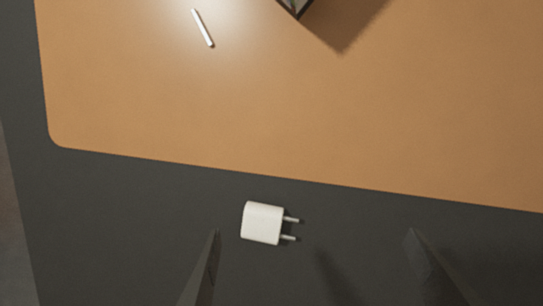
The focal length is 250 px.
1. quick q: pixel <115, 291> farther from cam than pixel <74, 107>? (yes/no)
Yes
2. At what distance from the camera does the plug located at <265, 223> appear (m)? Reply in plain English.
From the viewpoint of this photo, the plug located at <265, 223> is 0.231 m away.
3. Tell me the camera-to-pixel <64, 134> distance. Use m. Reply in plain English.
The distance from the camera to pixel <64, 134> is 0.260 m.
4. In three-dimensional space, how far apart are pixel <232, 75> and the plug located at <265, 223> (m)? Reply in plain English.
The estimated distance from the plug located at <265, 223> to pixel <232, 75> is 0.135 m.
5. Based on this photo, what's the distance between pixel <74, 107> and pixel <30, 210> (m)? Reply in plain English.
The straight-line distance between pixel <74, 107> and pixel <30, 210> is 0.140 m.
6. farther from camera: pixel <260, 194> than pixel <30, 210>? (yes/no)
No
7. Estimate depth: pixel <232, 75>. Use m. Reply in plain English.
Pixel <232, 75> appears at a camera distance of 0.224 m.
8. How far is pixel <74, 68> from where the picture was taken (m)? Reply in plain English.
Relative to the camera, pixel <74, 68> sits at a depth of 0.242 m.
